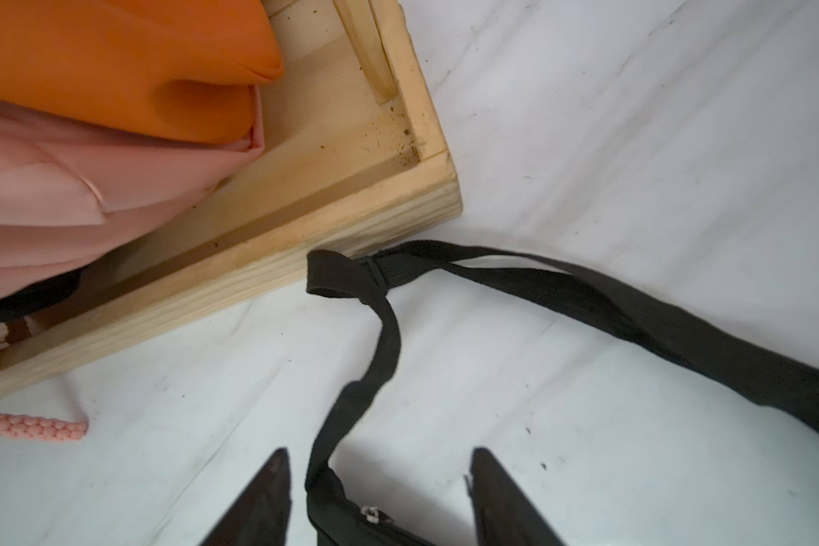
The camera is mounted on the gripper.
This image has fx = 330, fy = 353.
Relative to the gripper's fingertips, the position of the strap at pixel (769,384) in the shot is higher.
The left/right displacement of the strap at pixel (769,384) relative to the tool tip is 7 inches to the right.
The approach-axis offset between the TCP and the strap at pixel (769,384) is 2 inches.
